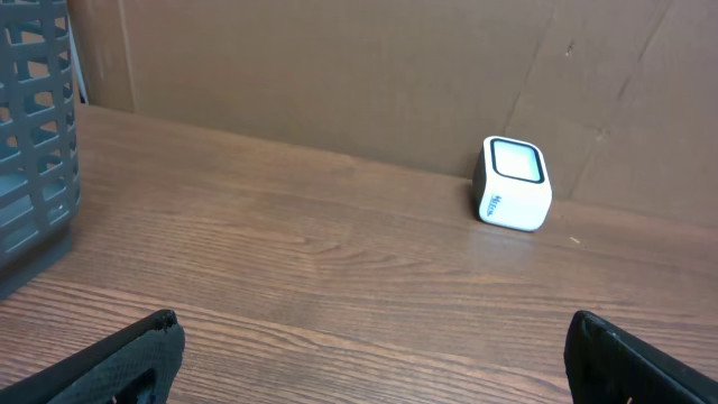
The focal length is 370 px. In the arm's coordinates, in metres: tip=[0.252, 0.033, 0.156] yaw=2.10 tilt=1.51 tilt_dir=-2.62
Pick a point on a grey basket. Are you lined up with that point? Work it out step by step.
Grey basket: pixel (38, 140)
Spot straight below the gripper: below the image
Gap right in the image: about -0.226 m
Gap up in the image: about 0.182 m
Image right, in the arm's axes = (cos(yaw), sin(yaw)) = (cos(2.10), sin(2.10)) = (-0.505, 0.863)
Image up, in the arm's axes = (-sin(yaw), cos(yaw)) = (-0.863, -0.505)
Move = gap right * image right + gap up * image up = -0.226 * (-0.505, 0.863) + 0.182 * (-0.863, -0.505) = (-0.043, -0.287) m
Goal = tip + move = (0.252, 0.033) + (-0.043, -0.287) = (0.209, -0.254) m
Distance to move = sqrt((-0.043)^2 + (-0.287)^2) = 0.290 m
Lined up (within 0.02 m)? 0.290 >= 0.02, so no
